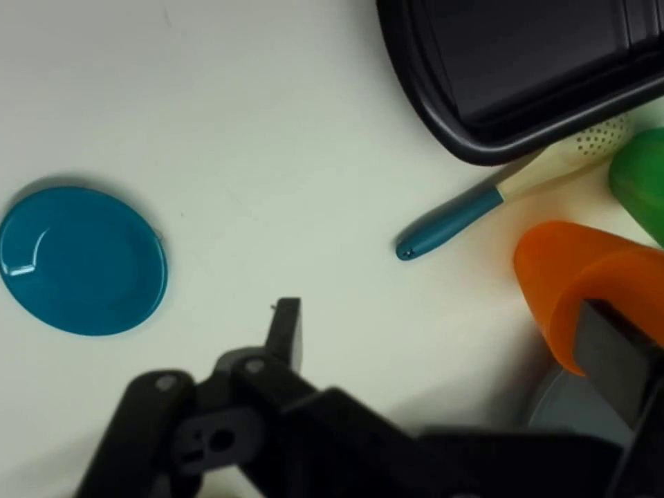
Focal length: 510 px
<question>Looking at this photo, is the point at [65, 77] farther from the camera than the point at [63, 342]?</question>
<answer>no</answer>
<question>How much more distant than the point at [218, 63] is the point at [350, 233]? Tell me briefly.</question>
<answer>Looks like 4.4 cm.</answer>
<question>The point at [406, 122] or the grey plate at [564, 408]: which one is nearer the camera? Tell me briefly.</question>
<answer>The point at [406, 122].</answer>
<question>Camera-to-point at [368, 218] range? Tell me briefly.</question>
<answer>That's 32.1 cm.</answer>
<question>Work out how far the point at [214, 357] is from the camera's viewpoint. Tell me briefly.</question>
<answer>35.3 cm, roughly.</answer>
<question>Taking depth into account, what's the distance between the grey plate at [564, 408] and the point at [65, 77]? Tell me briefly.</question>
<answer>About 40.1 cm, straight-line.</answer>
<question>Give me the direct distance from the point at [406, 122] to the point at [214, 357]. Tell me briefly.</question>
<answer>My estimate is 20.3 cm.</answer>
